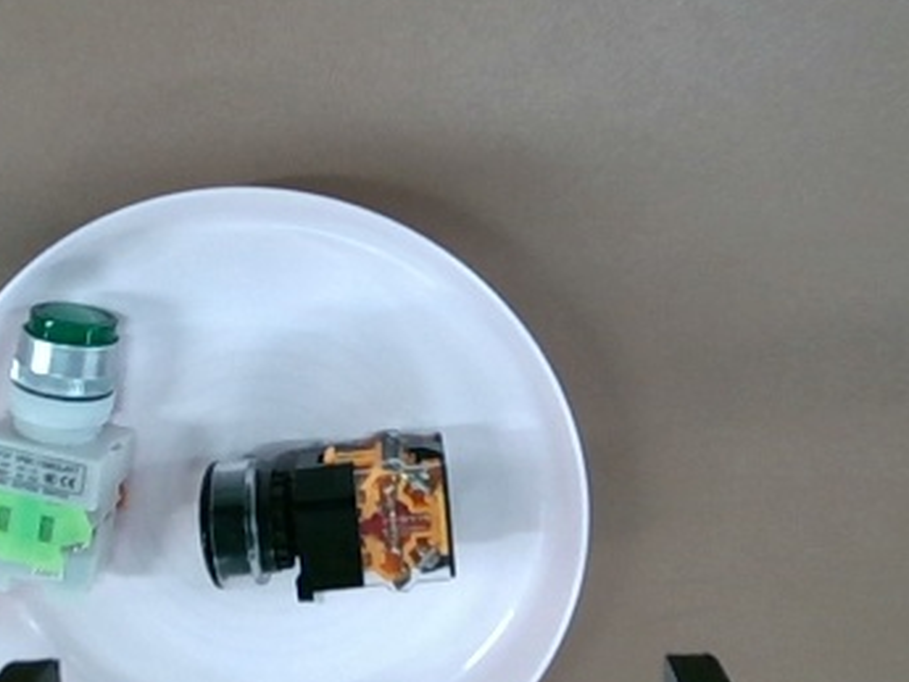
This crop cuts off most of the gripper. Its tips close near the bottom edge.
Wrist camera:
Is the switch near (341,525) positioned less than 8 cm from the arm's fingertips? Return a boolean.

false

